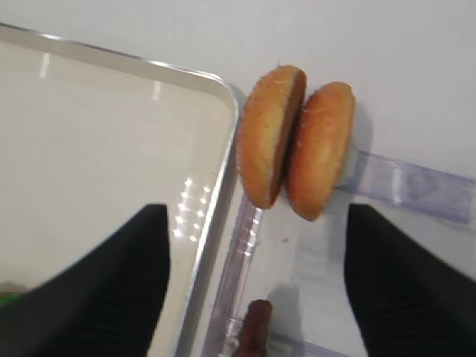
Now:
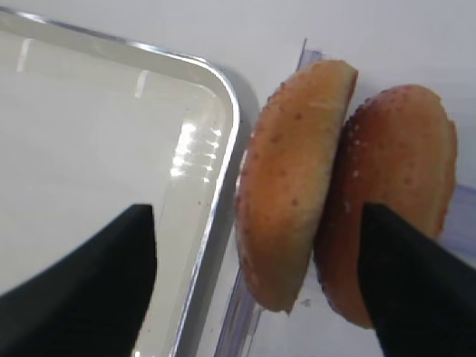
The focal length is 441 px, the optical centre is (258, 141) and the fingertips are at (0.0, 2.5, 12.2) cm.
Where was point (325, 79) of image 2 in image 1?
[283, 71]
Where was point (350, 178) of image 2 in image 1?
[300, 128]
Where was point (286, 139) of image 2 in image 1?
[262, 98]
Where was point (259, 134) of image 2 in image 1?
[249, 100]
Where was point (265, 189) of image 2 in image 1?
[251, 123]
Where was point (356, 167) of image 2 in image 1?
[303, 122]
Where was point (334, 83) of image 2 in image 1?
[287, 73]
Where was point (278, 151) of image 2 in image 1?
[258, 104]
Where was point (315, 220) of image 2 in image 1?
[277, 136]
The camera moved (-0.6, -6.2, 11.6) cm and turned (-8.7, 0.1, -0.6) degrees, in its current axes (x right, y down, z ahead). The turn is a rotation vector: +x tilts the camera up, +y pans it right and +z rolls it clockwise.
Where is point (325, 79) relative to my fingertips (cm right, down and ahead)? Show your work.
Same point in image 1: (283, 71)
Lens distortion: small
Without the rotation = (283, 71) rotated by (8.7, -0.1, 0.6) degrees = (284, 0)
Parallax in y = 0 - 79 = -79 px
Pixels from centre = 0 - 141 = -141 px
Depth = (focal length * move down - pixels from centre * move ahead) / parallax = (441 * (-6.2) - (-141) * 11.6) / (-79) = (-2734.2 - (-1635.6)) / (-79) = -1098.6 / (-79) = 13.9 cm
Right of the camera = (x - centre x) * depth / focal length = (325 - 258) * 13.9 / 441 = 2.1 cm
Down from the camera = (y - centre y) * depth / focal length = (79 - 141) * 13.9 / 441 = -2.0 cm
From the fingertips = (right, down, depth) - fingertips = (2.1, -2.0, 13.9) - (0.0, 2.5, 12.2) = (2.1, -4.5, 1.7) cm
Between the fingers? no
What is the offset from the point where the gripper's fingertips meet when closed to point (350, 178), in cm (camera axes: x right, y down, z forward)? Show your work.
Same point in image 1: (300, 128)
Lens distortion: small
Without the rotation = (300, 128) rotated by (8.7, -0.1, 0.6) degrees = (300, 61)
Parallax in y = 61 - 178 = -117 px
Pixels from centre = 61 - 141 = -80 px
Depth = (focal length * move down - pixels from centre * move ahead) / parallax = (441 * (-6.2) - (-80) * 11.6) / (-117) = (-2734.2 - (-928)) / (-117) = -1806.2 / (-117) = 15.4 cm
Right of the camera = (x - centre x) * depth / focal length = (350 - 258) * 15.4 / 441 = 3.2 cm
Down from the camera = (y - centre y) * depth / focal length = (178 - 141) * 15.4 / 441 = 1.3 cm
From the fingertips = (right, down, depth) - fingertips = (3.2, 1.3, 15.4) - (0.0, 2.5, 12.2) = (3.2, -1.2, 3.2) cm
Between the fingers? no
